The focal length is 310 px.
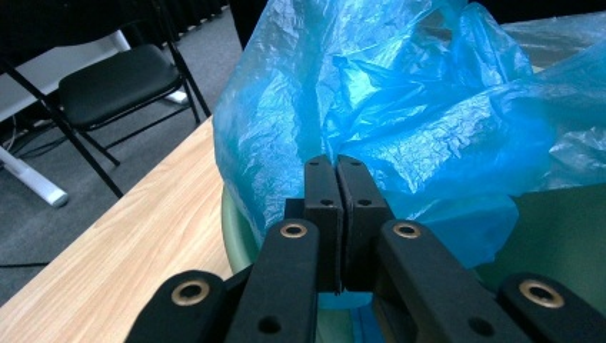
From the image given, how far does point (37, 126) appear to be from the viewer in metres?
1.712

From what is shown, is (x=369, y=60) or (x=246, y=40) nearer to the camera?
(x=369, y=60)

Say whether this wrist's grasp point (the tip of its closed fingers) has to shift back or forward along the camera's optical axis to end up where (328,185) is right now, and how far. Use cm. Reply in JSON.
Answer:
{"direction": "back", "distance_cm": 2.1}

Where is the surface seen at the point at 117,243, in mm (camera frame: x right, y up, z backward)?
(-232, -92, -389)

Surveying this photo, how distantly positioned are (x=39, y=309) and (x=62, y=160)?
148.5 cm

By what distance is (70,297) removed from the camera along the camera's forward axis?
13.67 inches

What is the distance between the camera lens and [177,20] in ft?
7.295

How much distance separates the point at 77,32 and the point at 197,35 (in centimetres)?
162.1

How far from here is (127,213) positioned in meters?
0.418

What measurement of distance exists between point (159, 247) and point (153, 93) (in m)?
0.779

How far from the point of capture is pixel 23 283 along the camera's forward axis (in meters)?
1.078

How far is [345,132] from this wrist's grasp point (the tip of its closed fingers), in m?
0.033

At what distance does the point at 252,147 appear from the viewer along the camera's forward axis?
5.18 inches

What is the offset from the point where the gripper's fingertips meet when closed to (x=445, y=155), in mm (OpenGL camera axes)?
(46, 13, -9)

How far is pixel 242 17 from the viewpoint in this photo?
1398 mm

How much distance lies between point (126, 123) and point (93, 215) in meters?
0.554

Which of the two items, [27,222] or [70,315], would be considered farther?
[27,222]

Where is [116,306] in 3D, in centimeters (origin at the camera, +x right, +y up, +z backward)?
(-20.1, -14.7, -33.4)

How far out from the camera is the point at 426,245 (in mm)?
67

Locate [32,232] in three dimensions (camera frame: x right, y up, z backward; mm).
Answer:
(-1081, -245, -1232)

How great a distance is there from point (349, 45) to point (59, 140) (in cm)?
195.6

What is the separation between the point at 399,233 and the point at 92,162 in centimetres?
117.8

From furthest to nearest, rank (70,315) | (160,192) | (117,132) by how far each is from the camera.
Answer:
(117,132)
(160,192)
(70,315)

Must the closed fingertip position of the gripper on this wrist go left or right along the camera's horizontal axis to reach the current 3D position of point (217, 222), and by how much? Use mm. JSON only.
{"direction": "left", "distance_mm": 116}

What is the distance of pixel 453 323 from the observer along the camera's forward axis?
4.8 centimetres

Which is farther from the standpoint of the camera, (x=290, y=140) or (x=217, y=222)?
(x=217, y=222)

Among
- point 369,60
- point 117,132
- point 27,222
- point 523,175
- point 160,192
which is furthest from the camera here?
point 117,132
